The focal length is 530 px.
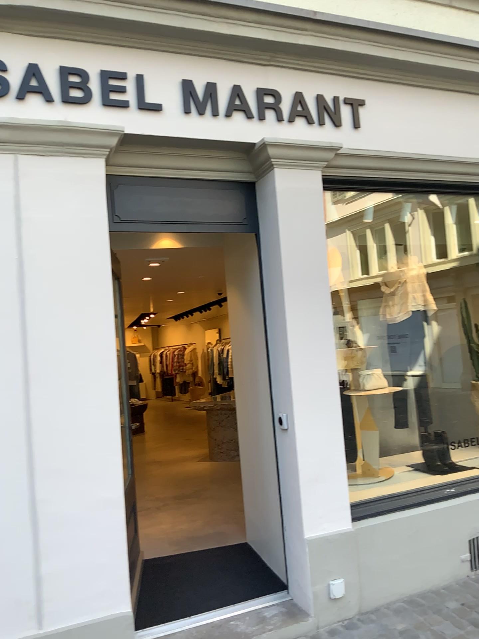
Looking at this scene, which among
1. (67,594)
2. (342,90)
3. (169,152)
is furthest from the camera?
(342,90)

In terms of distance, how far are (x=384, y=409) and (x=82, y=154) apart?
275 centimetres

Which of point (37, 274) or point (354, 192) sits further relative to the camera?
point (354, 192)

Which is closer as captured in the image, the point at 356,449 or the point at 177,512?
the point at 356,449

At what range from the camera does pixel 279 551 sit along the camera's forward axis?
10.4ft

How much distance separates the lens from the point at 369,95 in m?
3.29

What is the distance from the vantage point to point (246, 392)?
3561mm

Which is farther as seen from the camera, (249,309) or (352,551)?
(249,309)

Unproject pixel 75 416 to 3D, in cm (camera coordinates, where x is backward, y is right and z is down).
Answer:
(-250, -78, 47)

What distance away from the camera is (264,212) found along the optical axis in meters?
3.16

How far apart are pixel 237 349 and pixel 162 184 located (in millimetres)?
1216

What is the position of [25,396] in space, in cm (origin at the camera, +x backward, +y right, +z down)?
(-243, -99, 36)

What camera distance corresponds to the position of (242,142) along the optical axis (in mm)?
2928

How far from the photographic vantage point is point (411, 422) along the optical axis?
469 centimetres

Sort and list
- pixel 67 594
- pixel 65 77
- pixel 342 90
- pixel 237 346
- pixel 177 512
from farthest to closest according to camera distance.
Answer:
1. pixel 177 512
2. pixel 237 346
3. pixel 342 90
4. pixel 65 77
5. pixel 67 594

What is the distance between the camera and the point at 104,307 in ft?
8.48

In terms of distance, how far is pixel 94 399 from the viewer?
2.54 metres

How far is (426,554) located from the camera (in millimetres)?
3184

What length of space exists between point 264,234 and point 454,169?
1.41 meters

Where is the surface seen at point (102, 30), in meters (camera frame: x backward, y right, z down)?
(-2.64, -0.69, -1.43)

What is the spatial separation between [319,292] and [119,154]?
1.34m

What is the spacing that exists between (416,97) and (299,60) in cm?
88

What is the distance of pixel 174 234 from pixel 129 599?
6.39 ft
